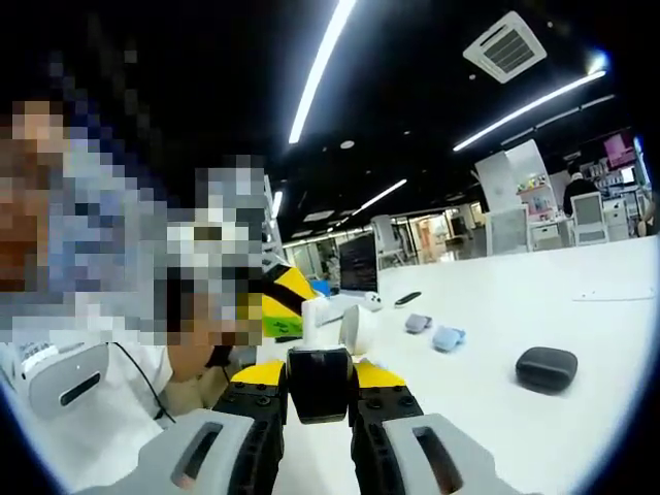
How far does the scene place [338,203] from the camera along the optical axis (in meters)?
5.110

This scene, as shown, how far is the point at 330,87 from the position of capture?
1822mm

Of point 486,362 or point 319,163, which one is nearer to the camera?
point 486,362

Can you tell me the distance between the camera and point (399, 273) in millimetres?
1341

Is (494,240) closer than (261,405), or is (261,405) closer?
(261,405)

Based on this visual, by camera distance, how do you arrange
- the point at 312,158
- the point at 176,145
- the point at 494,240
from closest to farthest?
the point at 494,240
the point at 176,145
the point at 312,158

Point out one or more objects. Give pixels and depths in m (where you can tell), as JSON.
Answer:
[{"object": "dark case", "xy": [318, 383], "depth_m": 0.089}, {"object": "table", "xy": [578, 320]}, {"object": "closed case", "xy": [546, 368]}]

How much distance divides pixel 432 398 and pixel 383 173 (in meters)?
4.685

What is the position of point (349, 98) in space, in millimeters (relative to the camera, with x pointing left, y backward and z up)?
(-331, -2036, 1924)

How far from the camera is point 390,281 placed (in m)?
1.167

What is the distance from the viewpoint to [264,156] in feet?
9.541

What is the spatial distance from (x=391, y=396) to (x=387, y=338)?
0.406 m

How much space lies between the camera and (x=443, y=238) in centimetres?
502.1

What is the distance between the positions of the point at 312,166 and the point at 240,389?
3.831 metres

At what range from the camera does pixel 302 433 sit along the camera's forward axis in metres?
0.203

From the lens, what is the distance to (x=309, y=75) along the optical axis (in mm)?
1434

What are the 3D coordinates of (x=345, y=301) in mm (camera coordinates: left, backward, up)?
(-99, -859, -163)

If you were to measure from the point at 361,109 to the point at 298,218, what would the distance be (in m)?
3.197
